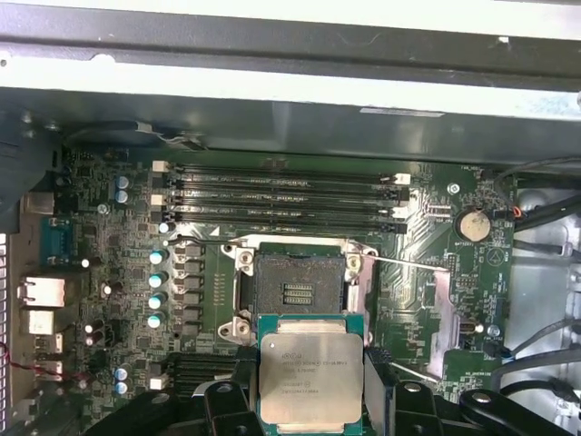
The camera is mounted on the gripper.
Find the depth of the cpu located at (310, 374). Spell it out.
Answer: Fourteen centimetres.
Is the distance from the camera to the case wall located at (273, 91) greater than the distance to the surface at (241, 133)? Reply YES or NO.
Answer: NO.
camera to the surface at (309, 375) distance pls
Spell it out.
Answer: Fourteen centimetres.
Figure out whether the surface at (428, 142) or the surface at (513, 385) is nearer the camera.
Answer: The surface at (428, 142).
